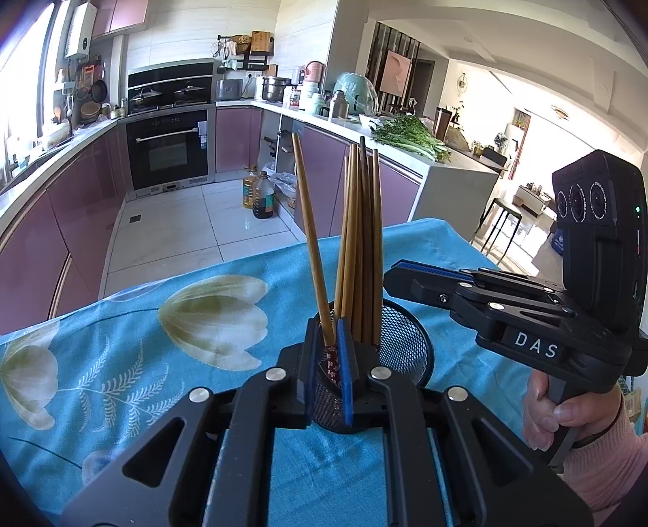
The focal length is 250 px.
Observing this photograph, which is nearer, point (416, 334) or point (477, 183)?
point (416, 334)

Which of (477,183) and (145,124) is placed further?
(145,124)

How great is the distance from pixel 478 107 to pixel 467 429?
5.584 m

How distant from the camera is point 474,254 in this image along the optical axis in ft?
1.430

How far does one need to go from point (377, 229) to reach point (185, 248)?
5.017 feet

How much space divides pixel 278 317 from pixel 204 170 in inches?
87.07

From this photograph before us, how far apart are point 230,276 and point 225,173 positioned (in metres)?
2.187

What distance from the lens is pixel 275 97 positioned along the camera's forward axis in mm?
1640

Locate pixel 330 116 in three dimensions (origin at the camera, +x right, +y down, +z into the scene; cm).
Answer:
(2.0, -77.6, 116.4)

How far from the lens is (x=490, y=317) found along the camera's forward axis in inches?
3.31

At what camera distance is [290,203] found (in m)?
1.619

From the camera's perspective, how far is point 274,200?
1801 mm

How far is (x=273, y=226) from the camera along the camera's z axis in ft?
5.614

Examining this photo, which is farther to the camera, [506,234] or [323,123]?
[506,234]

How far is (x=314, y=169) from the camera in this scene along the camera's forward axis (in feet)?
4.037

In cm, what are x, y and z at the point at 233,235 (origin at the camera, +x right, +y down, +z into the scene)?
(-61.4, -17.9, 156.1)

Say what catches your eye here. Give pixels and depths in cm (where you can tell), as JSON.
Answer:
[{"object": "mesh holder", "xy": [405, 345]}, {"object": "blue tablecloth", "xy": [122, 345], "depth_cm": 18.1}]

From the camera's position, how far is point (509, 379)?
0.229m
